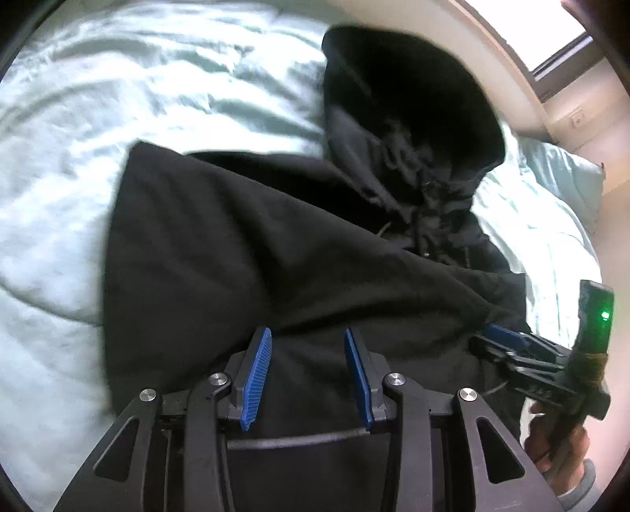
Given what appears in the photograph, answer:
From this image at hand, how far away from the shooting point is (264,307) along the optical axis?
12.6 centimetres

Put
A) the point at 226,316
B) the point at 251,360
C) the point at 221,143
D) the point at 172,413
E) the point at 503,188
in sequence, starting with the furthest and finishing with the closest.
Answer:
the point at 503,188
the point at 221,143
the point at 226,316
the point at 251,360
the point at 172,413

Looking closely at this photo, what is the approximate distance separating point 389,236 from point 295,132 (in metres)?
0.121

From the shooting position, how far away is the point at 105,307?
87 millimetres

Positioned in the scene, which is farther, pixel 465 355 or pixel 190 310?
pixel 465 355

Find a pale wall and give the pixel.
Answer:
[452,35]

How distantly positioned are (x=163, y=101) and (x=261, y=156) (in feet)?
0.367

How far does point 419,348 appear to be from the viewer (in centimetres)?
15.7

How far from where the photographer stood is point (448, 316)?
171 mm

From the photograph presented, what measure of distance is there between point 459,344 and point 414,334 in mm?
66

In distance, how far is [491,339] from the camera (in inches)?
6.78

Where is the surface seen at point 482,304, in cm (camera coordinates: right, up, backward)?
(16.5, -3.5, -19.2)

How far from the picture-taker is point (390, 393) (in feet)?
0.239

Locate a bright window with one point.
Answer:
[523, 28]

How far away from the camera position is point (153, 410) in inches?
2.22

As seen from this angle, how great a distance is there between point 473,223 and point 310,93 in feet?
0.839

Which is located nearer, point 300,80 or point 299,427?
point 299,427

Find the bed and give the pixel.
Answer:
[79, 130]

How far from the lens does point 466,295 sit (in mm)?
177

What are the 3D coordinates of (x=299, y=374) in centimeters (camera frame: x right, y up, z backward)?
(-0.6, -5.6, -12.1)
